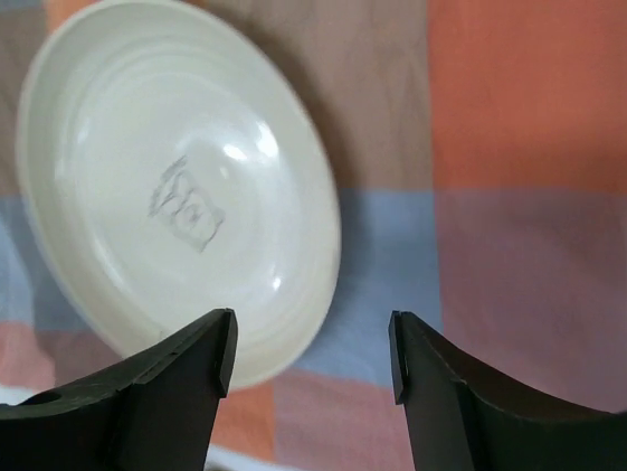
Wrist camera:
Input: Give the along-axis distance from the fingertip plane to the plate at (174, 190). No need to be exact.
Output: 10 cm
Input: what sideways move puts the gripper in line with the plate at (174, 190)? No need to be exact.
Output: left 8 cm
